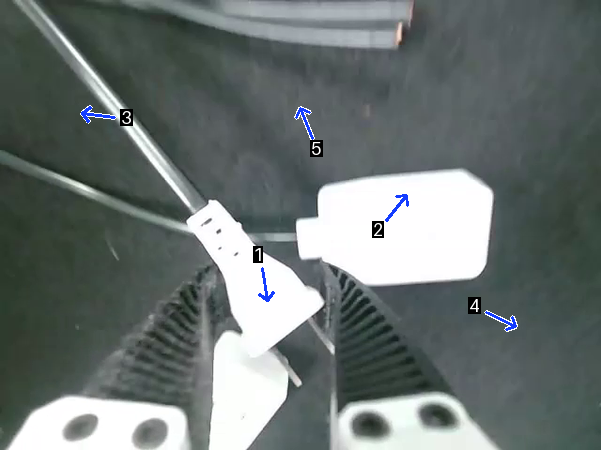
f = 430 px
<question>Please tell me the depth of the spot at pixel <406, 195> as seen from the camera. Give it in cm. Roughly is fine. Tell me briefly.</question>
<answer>Depth: 12cm.</answer>
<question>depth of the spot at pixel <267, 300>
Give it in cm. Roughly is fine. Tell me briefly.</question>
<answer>Close to 12cm.</answer>
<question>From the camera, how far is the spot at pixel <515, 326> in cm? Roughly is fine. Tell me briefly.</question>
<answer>Its depth is about 16cm.</answer>
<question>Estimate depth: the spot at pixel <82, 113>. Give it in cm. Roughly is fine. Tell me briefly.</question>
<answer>Its depth is about 14cm.</answer>
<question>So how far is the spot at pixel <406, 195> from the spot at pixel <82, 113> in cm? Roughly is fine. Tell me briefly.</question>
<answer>That's roughly 10cm.</answer>
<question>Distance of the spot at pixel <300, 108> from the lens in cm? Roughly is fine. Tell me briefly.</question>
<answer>Around 13cm.</answer>
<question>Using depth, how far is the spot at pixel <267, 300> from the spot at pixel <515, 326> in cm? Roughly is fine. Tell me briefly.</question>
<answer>It's about 10cm.</answer>
